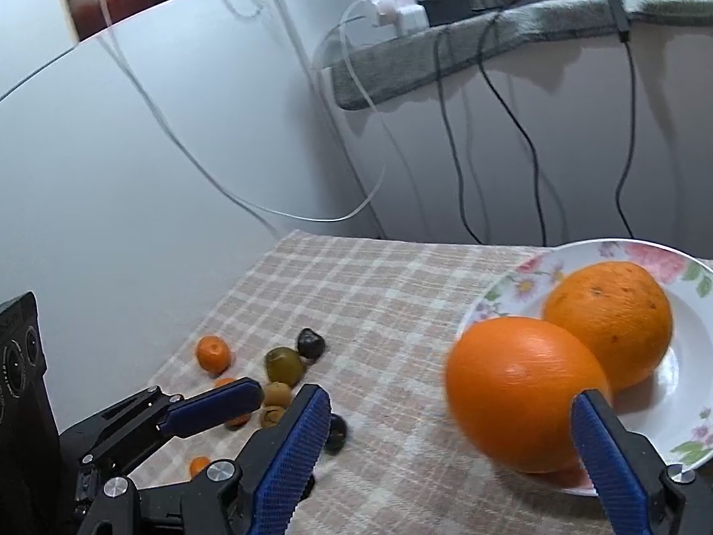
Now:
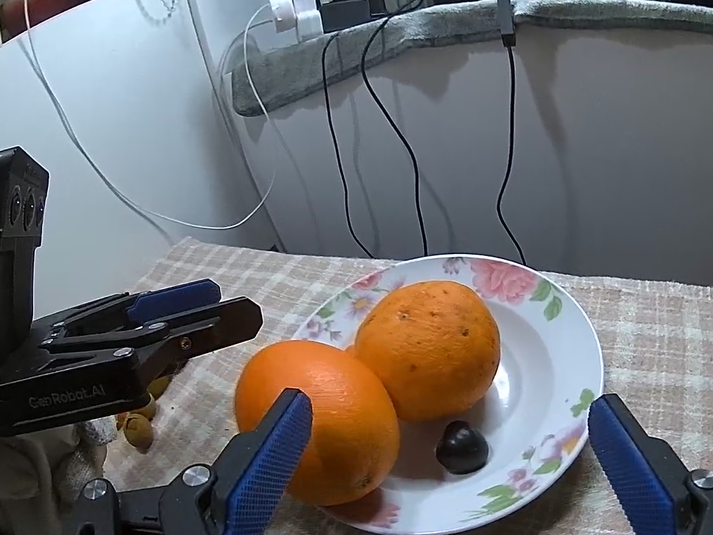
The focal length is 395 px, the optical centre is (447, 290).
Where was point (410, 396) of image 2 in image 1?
[612, 365]
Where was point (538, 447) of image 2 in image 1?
[712, 407]
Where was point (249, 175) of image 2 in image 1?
[352, 169]
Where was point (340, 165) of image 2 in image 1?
[455, 156]
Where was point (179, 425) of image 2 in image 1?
hidden
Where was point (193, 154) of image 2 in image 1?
[295, 148]
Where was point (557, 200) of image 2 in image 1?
[668, 188]
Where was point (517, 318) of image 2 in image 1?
[672, 296]
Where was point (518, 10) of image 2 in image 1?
[628, 7]
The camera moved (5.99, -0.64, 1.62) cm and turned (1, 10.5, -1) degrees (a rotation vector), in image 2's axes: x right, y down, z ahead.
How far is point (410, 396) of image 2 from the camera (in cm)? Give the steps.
Same point in image 1: (612, 365)
Lens distortion: too large to triangulate
Estimated depth ≈ 16.9 cm
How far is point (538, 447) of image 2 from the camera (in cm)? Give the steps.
Same point in image 1: (712, 407)
Lens distortion: too large to triangulate
Estimated depth ≈ 16.2 cm
